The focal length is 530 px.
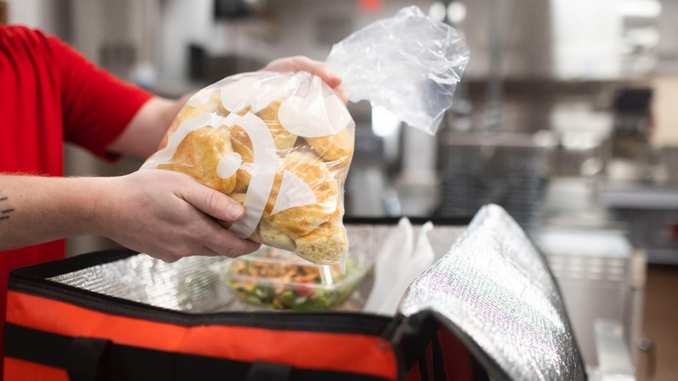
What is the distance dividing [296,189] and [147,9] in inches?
93.7

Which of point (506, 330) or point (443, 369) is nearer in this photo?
point (506, 330)

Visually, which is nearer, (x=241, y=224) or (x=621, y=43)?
(x=241, y=224)

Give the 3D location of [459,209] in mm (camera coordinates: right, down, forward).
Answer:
(458, 71, 2016)

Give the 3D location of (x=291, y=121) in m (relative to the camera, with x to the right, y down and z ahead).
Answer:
(-0.05, -0.08, 0.61)

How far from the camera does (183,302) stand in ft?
2.71

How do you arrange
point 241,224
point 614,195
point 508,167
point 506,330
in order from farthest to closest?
point 614,195, point 508,167, point 241,224, point 506,330

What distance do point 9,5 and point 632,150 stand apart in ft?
13.5

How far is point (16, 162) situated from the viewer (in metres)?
0.87

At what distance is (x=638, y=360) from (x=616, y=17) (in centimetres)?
338

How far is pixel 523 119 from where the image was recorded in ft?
14.8

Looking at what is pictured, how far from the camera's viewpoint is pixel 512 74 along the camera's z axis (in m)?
4.38

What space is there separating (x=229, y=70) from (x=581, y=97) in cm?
285

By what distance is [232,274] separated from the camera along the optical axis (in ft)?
2.92

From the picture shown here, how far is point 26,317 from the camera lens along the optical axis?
1.86 feet

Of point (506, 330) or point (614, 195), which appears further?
point (614, 195)

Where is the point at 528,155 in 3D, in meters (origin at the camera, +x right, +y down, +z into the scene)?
(0.82, -0.15, 2.28)

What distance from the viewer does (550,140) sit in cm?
433

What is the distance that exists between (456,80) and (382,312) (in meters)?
0.36

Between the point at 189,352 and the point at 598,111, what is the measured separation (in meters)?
4.49

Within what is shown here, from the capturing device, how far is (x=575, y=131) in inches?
172

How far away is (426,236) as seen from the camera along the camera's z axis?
0.84 metres

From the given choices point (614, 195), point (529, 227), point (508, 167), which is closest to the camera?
point (529, 227)
